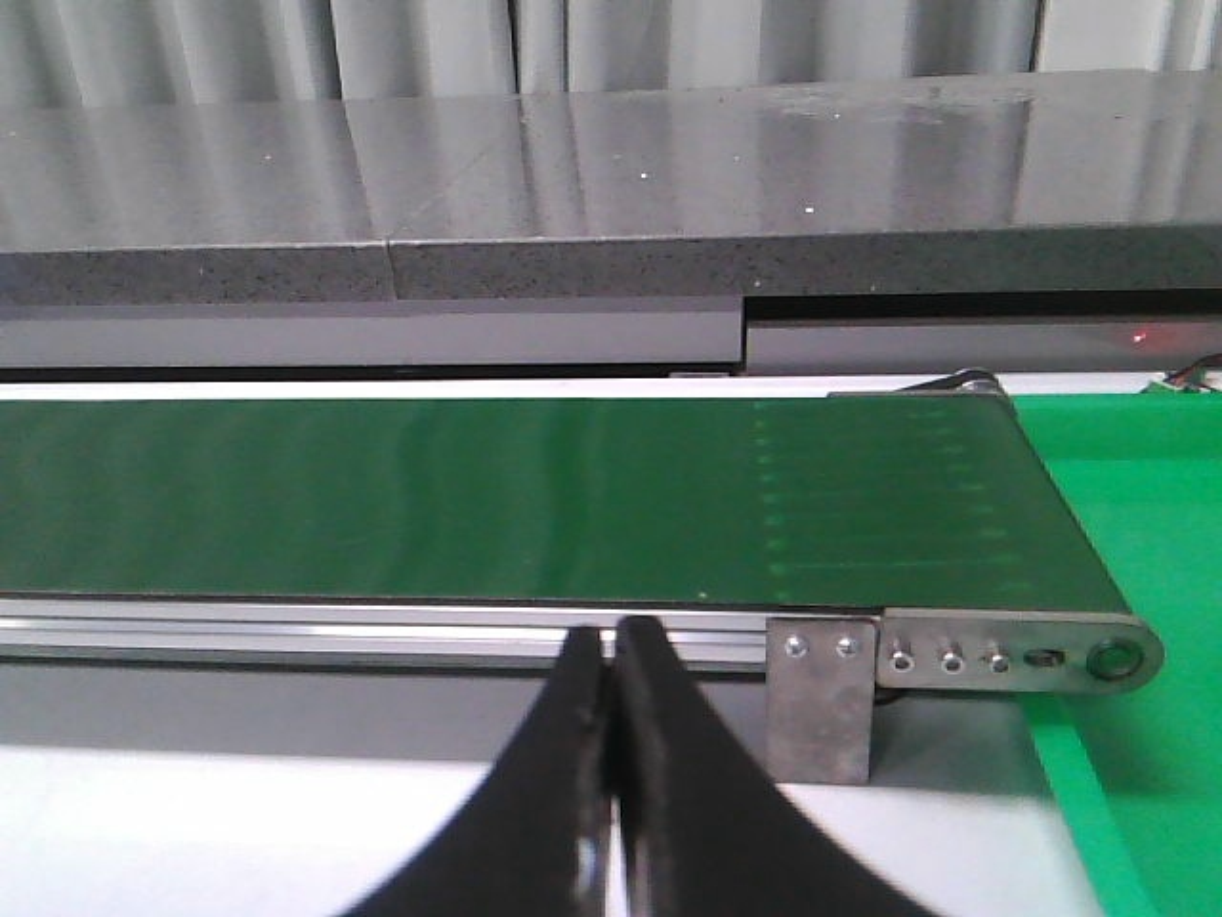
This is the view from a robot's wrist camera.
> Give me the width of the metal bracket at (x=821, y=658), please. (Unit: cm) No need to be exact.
3cm
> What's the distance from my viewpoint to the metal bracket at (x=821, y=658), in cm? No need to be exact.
29cm
